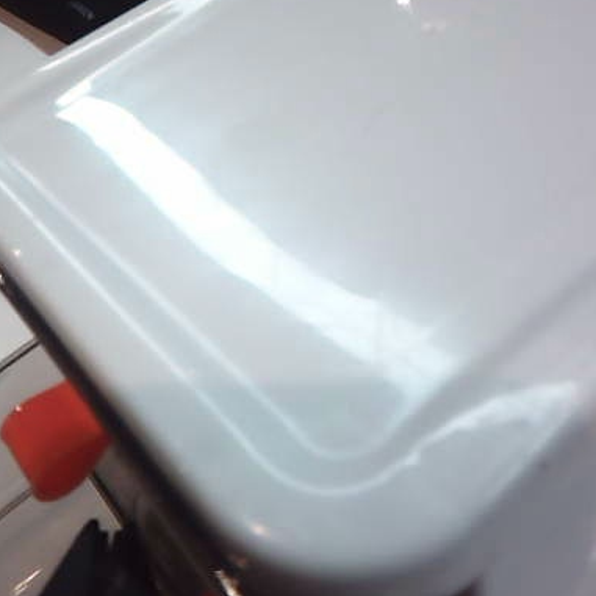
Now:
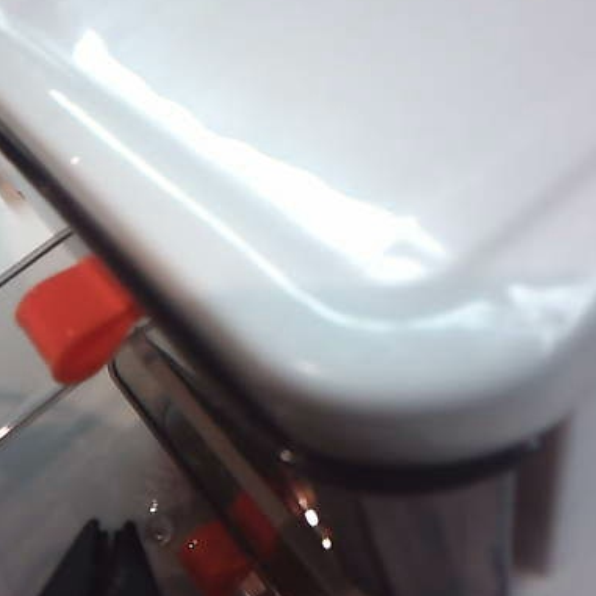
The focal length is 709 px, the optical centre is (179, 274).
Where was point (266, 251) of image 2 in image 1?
[231, 413]
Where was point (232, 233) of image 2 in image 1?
[202, 393]
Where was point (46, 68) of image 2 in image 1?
[40, 213]
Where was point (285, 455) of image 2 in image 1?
out of view
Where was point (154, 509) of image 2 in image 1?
out of view
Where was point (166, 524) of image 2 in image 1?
out of view
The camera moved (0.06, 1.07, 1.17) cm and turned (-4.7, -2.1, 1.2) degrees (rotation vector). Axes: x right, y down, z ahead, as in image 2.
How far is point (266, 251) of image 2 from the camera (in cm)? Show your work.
Same point in image 1: (231, 413)
Lens distortion: small
Corrected for the turn = (231, 413) rotated by (4.7, 2.1, -1.2) degrees = (259, 352)
Disparity in y = 352 − 251 = 101 px
Pixels from centre = 352 − 274 = 78 px
Depth = (focal length × move down − pixels from centre × move ahead) / disparity = (709 × 1.07 − 78 × 1.17) / 101 = (758.63 − 91.26) / 101 = 667.37 / 101 = 6.6 cm
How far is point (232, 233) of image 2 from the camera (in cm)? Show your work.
Same point in image 1: (202, 393)
Lens distortion: small
Corrected for the turn = (202, 393) rotated by (4.7, 2.1, -1.2) degrees = (230, 333)
Disparity in y = 333 − 233 = 100 px
Pixels from centre = 333 − 274 = 59 px
Depth = (focal length × move down − pixels from centre × move ahead) / disparity = (709 × 1.07 − 59 × 1.17) / 100 = (758.63 − 69.03) / 100 = 689.6 / 100 = 6.9 cm
